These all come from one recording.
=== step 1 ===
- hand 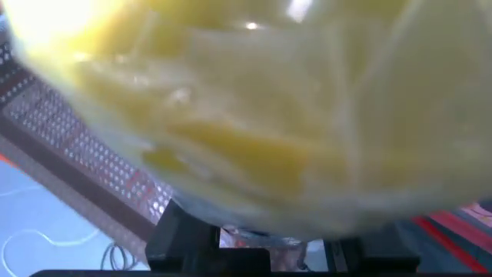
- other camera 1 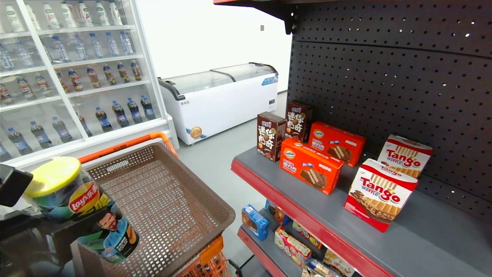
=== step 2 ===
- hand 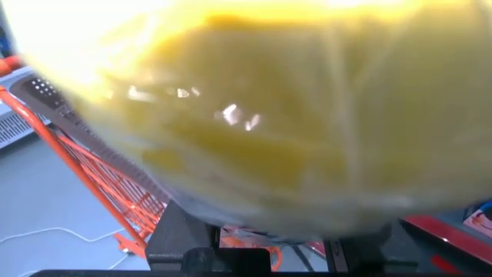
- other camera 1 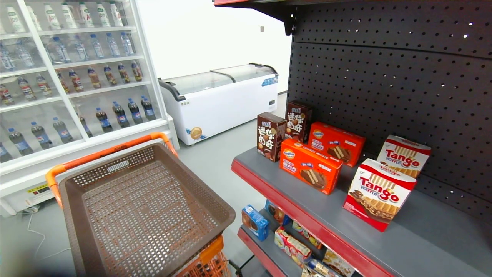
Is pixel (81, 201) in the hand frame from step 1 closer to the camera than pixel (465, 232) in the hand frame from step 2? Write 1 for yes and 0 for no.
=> 1
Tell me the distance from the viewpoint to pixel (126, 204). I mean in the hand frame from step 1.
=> 36.0 centimetres
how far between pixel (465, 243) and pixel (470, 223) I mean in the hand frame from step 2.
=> 4.4 centimetres
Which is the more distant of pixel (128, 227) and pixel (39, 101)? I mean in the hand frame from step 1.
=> Pixel (39, 101)
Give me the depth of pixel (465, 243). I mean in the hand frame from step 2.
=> 53.7 centimetres
